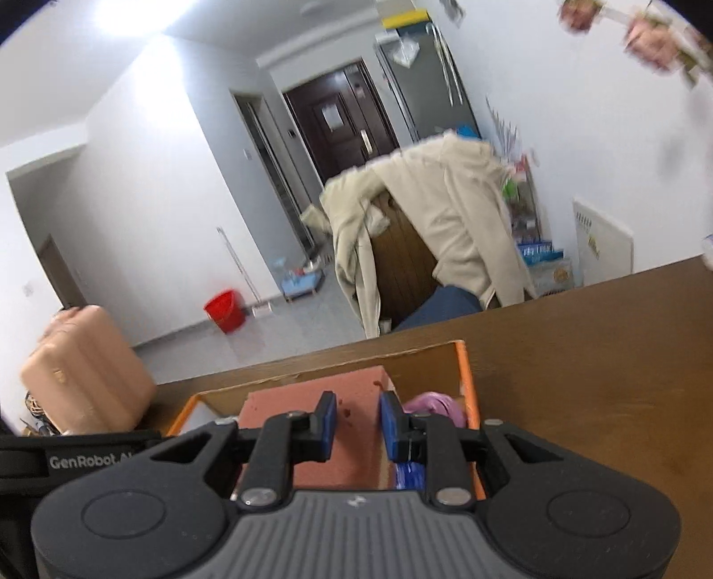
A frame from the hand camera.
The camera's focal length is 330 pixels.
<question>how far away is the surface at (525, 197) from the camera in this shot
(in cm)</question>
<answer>163.7 centimeters</answer>
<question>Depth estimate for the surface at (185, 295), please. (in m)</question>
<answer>2.920 meters</answer>
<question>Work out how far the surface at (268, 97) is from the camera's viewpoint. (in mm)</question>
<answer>3329 millimeters</answer>
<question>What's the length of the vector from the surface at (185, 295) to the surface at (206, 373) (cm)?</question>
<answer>102.3 centimeters</answer>
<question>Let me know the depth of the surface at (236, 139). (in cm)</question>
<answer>255.7 centimeters</answer>
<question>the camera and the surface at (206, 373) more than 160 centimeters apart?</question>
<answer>yes</answer>
